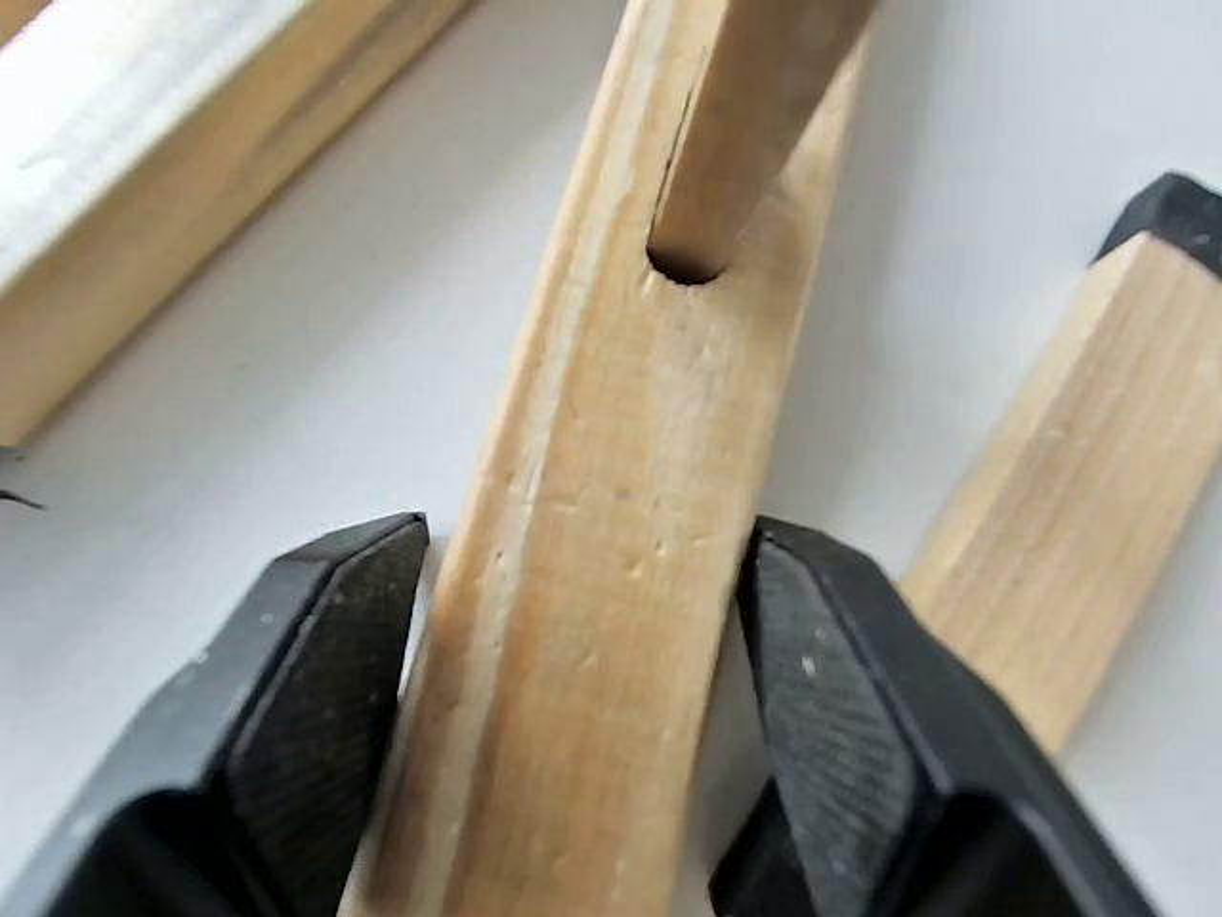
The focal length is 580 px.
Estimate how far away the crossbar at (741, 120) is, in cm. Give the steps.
Actual size ≈ 1.2 cm
Endpoints: (691, 93), (793, 150)
Size in pixels = √((793 − 691)² + (150 − 93)²) = 117 px
Distance = focal length × actual size ÷ size in pixels = 580 × 1.2 ÷ 117 = 5.9 cm
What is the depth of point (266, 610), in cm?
6.4
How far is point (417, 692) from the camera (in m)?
0.077
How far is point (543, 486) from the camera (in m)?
0.080
